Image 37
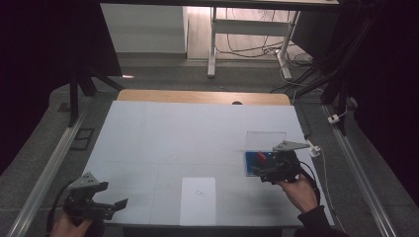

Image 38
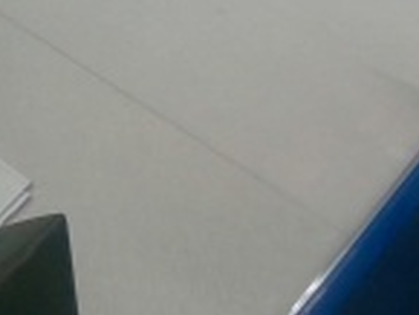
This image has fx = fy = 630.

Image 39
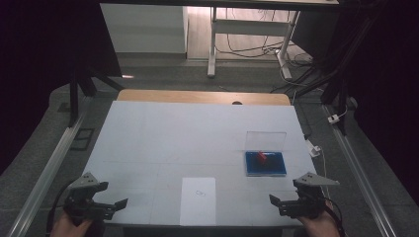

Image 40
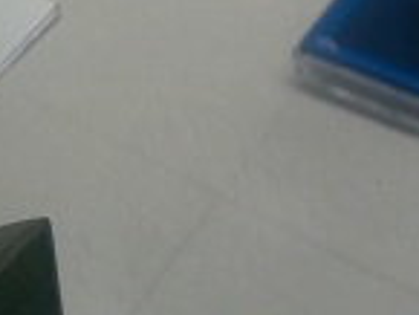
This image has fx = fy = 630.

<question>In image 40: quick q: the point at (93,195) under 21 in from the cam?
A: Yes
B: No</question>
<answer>A: Yes</answer>
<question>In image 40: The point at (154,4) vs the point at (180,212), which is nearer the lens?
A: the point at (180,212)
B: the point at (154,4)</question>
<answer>A: the point at (180,212)</answer>
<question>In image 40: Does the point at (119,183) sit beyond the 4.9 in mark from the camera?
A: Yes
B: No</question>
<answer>A: Yes</answer>
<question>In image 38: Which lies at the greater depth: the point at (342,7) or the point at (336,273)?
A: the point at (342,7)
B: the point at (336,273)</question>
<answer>A: the point at (342,7)</answer>
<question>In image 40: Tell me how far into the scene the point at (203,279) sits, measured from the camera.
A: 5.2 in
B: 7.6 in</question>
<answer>B: 7.6 in</answer>
